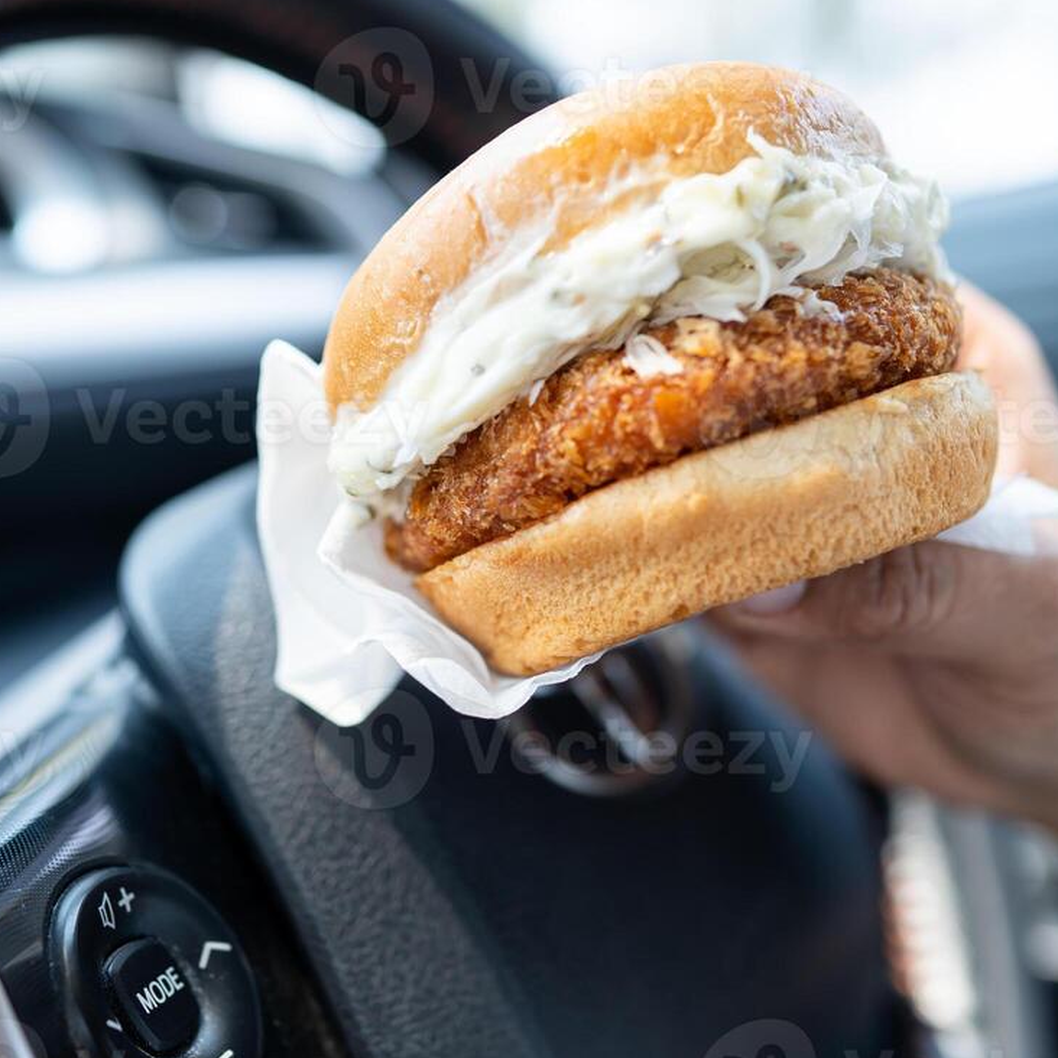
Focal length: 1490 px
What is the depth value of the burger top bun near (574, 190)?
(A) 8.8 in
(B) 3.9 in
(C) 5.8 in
A
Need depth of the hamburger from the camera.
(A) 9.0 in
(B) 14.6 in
A
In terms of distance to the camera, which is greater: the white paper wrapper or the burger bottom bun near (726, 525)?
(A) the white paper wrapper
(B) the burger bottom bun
A
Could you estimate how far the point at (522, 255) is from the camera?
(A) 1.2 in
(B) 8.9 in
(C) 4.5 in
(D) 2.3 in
B
